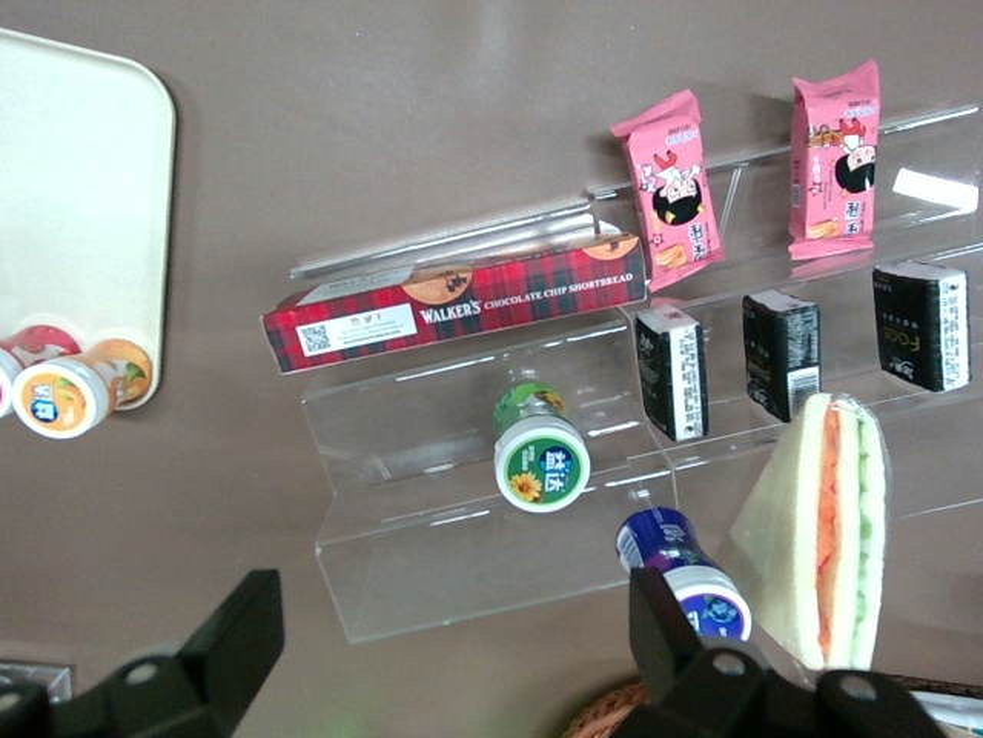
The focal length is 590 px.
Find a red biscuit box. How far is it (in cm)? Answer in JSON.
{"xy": [460, 305], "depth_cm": 36.8}
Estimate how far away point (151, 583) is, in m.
0.545
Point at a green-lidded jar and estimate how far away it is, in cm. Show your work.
Position in the image: (542, 458)
Opposite edges: (493, 448), (585, 448)
Size in the image = 585 − 493 = 92 px
Real size ≈ 5.2 cm
Depth = focal length × real size ÷ size in the image = 590 × 5.2 ÷ 92 = 33.3 cm
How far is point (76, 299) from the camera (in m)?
0.464
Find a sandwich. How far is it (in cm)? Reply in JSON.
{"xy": [830, 529], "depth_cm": 31.2}
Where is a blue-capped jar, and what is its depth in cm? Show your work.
Position in the image: (682, 569)
Opposite edges: (628, 517), (749, 638)
Size in the image = √((749 − 628)² + (638 − 517)²) = 171 px
Real size ≈ 9.3 cm
Depth = focal length × real size ÷ size in the image = 590 × 9.3 ÷ 171 = 32.1 cm
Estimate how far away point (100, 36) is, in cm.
41.3
